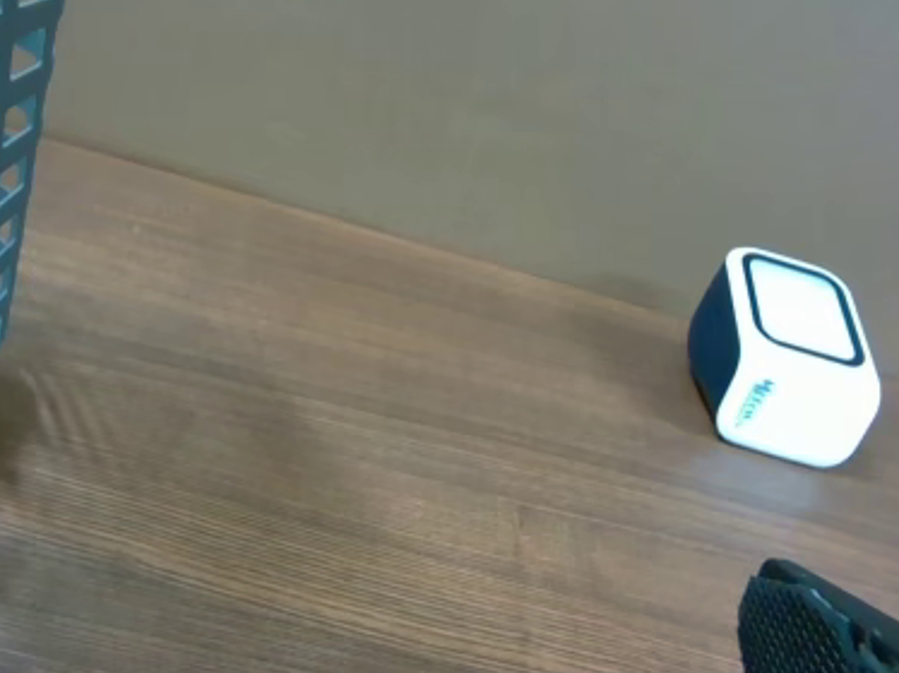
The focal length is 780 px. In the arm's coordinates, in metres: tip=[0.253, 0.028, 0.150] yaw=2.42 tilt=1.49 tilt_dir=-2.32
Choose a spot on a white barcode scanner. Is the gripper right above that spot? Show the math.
White barcode scanner: pixel (784, 373)
Spot straight below the gripper: below the image
Error right in the image ≈ 0.293 m
Error up in the image ≈ 0.314 m
Image right, in the arm's axes = (cos(yaw), sin(yaw)) = (cos(2.42), sin(2.42)) = (-0.751, 0.661)
Image up, in the arm's axes = (-sin(yaw), cos(yaw)) = (-0.661, -0.751)
Move = error right × image right + error up × image up = 0.293 × (-0.751, 0.661) + 0.314 × (-0.661, -0.751) = (-0.428, -0.042) m
Target = tip + move = (0.253, 0.028) + (-0.428, -0.042) = (-0.175, -0.014) m
Distance to move = √((-0.428)² + (-0.042)²) = 0.430 m
Lined up (within 0.02 m)? 0.430 ≥ 0.02, so no
